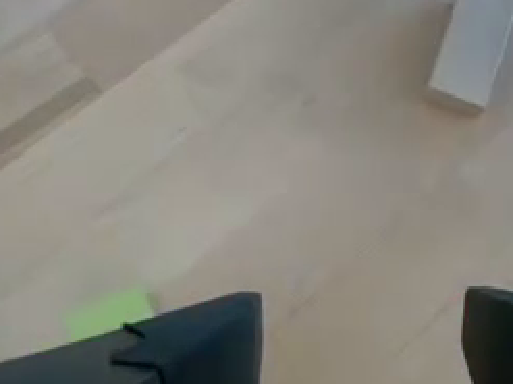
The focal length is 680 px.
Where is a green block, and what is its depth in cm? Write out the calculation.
Position in the image: (104, 312)
Opposite edges: (67, 327), (148, 300)
Apparent size = √((148 - 67)² + (327 - 300)²) = 85 px
Actual size ≈ 3.8 cm
Depth = focal length × actual size / apparent size = 680 × 3.8 / 85 = 30.4 cm
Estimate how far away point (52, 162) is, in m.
0.320
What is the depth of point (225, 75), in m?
0.337
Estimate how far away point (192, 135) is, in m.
0.329
